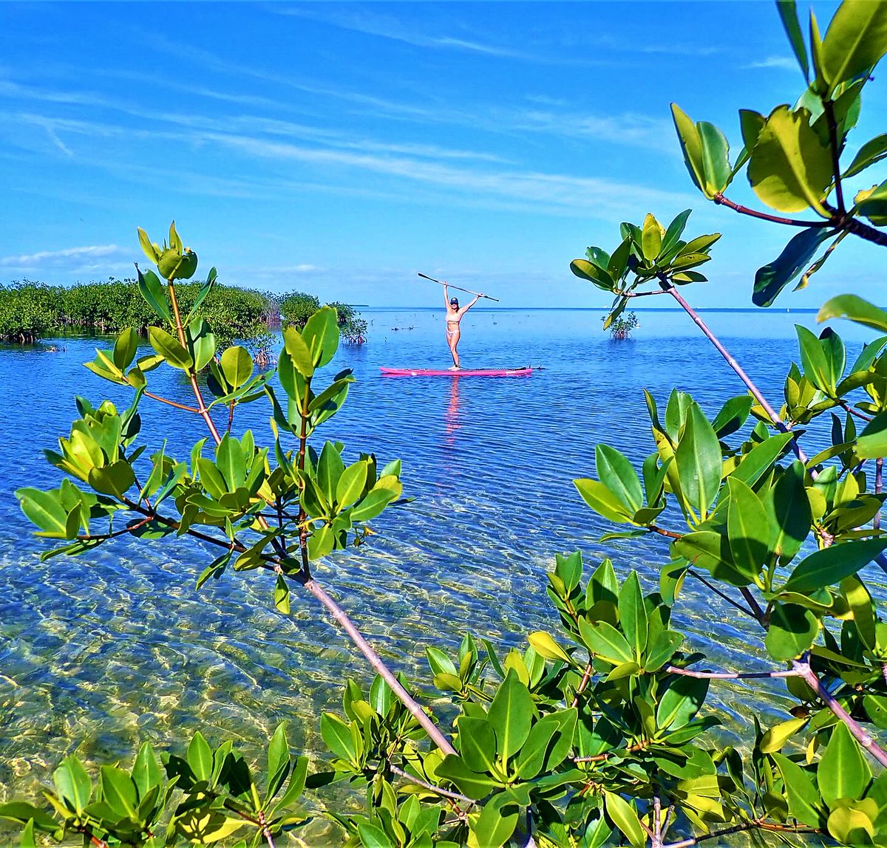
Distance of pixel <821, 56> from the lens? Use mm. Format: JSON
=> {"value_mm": 784}
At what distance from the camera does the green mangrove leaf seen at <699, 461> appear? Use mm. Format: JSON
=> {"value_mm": 817}
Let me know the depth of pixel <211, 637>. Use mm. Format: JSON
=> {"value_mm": 1152}
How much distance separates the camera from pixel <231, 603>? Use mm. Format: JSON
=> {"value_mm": 1200}
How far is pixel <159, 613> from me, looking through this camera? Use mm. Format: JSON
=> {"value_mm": 1184}
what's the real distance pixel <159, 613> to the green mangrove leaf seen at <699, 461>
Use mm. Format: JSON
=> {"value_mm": 716}
